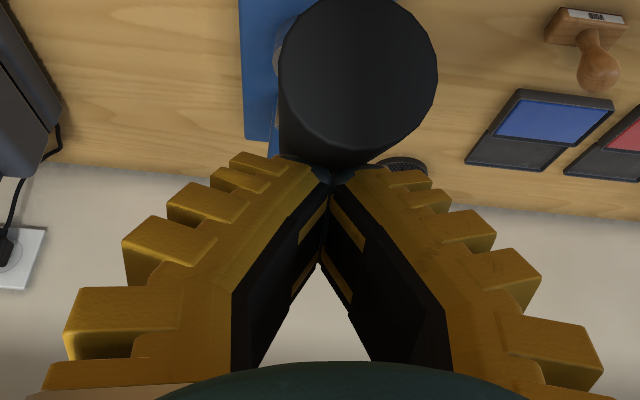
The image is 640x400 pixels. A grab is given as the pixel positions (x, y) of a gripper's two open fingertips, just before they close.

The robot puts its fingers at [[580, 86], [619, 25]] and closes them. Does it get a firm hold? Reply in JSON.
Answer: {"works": true}

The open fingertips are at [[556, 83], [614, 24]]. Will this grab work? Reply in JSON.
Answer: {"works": true}

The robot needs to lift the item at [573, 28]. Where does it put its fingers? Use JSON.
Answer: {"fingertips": [[559, 52], [627, 63]]}

